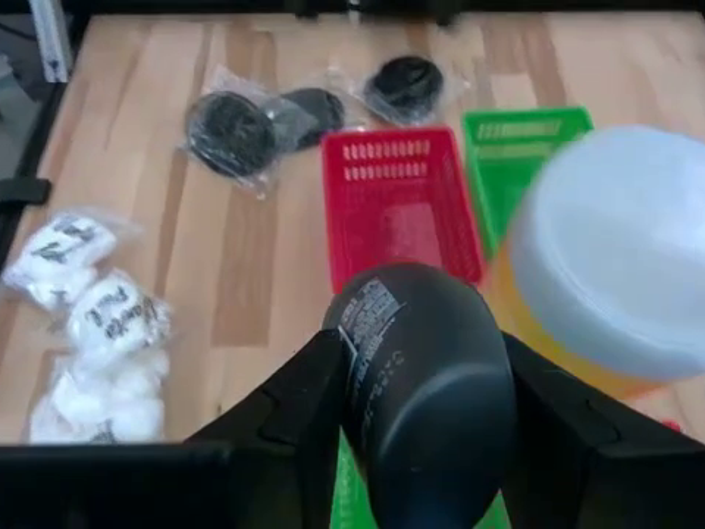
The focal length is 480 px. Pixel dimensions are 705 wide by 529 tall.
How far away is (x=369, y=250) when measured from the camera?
41.8cm

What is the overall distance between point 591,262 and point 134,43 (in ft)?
1.81

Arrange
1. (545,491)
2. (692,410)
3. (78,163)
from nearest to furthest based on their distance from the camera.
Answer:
1. (545,491)
2. (692,410)
3. (78,163)

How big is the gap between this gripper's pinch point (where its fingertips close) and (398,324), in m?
0.03

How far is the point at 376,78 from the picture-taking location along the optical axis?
507mm

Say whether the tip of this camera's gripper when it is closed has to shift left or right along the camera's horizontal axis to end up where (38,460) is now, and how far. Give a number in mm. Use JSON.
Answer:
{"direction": "left", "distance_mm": 37}

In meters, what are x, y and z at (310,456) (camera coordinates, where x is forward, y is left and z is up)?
(0.068, 0.006, -0.027)

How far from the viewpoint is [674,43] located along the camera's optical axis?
537mm

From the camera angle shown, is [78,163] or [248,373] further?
[78,163]

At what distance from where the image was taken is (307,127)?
18.51 inches

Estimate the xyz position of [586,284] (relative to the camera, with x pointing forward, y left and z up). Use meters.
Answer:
(0.171, -0.086, -0.007)

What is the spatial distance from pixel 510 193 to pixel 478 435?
38.5 centimetres

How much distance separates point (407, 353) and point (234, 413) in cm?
2.9

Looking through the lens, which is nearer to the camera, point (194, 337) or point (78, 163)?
point (194, 337)

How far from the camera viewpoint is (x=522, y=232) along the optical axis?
0.627ft

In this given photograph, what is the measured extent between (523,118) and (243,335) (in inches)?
11.70

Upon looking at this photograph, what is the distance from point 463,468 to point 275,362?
313mm

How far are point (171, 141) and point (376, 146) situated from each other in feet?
0.68

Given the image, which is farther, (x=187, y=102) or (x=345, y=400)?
(x=187, y=102)

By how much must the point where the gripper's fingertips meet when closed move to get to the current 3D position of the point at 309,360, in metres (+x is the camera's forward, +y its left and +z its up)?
(-0.021, 0.022, 0.001)

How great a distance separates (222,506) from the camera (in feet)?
0.13

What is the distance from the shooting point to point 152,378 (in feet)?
1.15

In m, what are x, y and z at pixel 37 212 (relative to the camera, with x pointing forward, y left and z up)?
(0.437, 0.285, 0.047)

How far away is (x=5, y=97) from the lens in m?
1.58

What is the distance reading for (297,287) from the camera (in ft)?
1.32

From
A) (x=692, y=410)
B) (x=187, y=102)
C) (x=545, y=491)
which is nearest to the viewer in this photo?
(x=545, y=491)

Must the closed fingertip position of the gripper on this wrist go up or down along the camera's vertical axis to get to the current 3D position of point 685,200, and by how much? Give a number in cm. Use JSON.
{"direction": "up", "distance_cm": 4.4}
